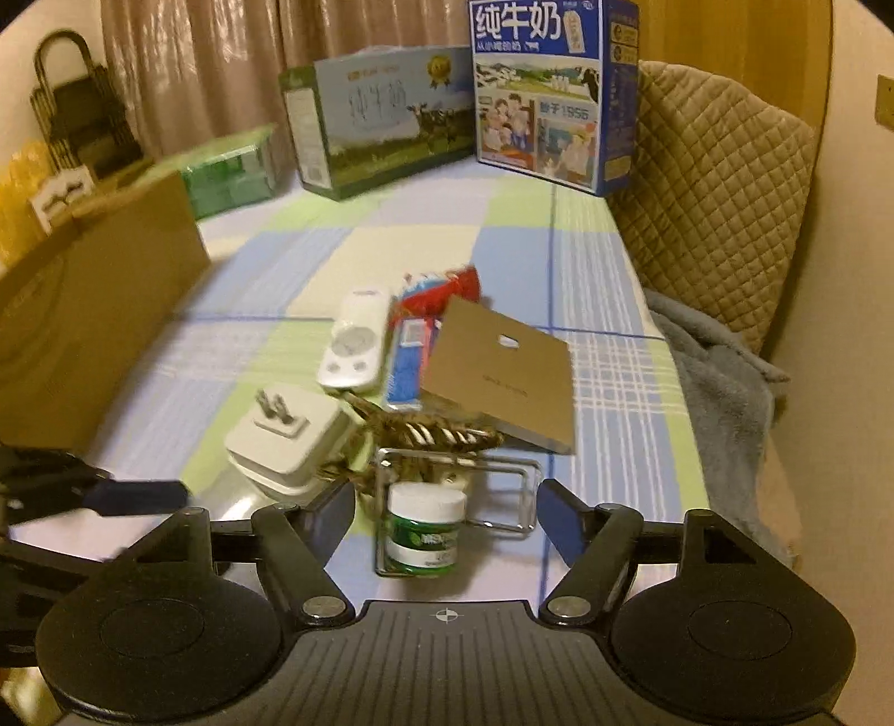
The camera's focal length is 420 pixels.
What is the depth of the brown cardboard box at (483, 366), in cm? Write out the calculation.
Physical span ≈ 8.7 cm
Opposite edges: (434, 348), (573, 399)
Apparent span = √((573 - 434)² + (399 - 348)²) = 148 px
Distance = focal length · physical span / apparent span = 420 · 8.7 / 148 = 24.7 cm
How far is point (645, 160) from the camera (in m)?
0.511
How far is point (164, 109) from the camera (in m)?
1.220
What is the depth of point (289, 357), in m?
0.300
